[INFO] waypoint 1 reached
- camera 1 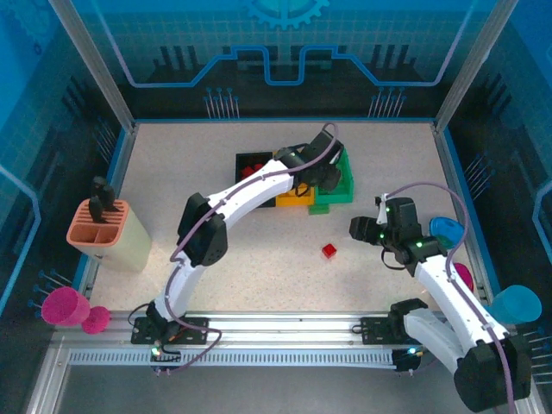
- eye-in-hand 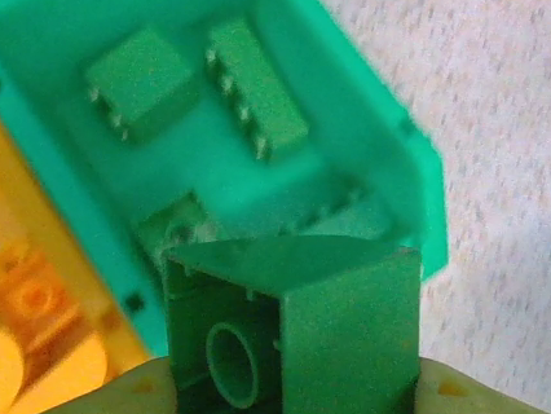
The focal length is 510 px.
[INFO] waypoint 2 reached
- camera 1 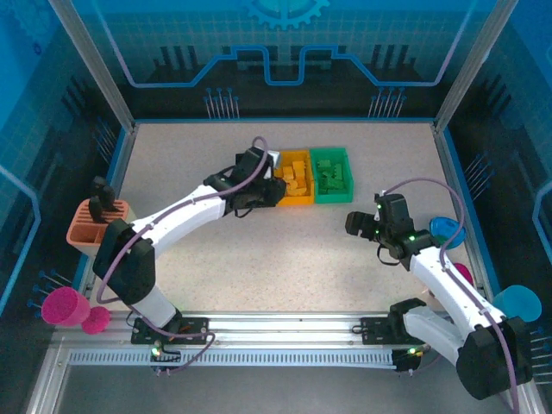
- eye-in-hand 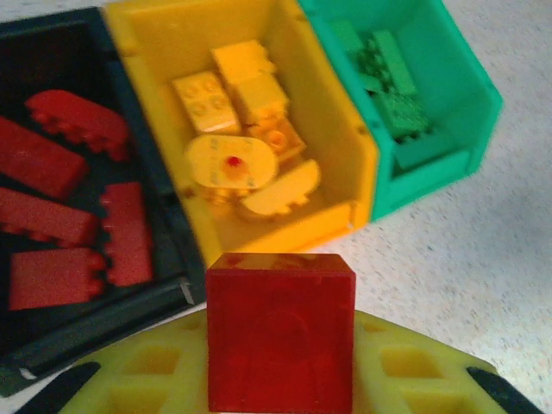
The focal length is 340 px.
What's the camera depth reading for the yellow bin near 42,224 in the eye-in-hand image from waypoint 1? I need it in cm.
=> 16.6 cm
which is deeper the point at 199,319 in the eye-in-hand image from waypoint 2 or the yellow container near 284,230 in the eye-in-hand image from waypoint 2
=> The yellow container near 284,230 in the eye-in-hand image from waypoint 2
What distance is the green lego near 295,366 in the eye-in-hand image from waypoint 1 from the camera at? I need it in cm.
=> 6.8 cm
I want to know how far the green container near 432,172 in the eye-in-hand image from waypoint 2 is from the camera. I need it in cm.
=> 26.1 cm
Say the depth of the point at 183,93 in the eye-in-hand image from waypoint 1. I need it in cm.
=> 23.6 cm
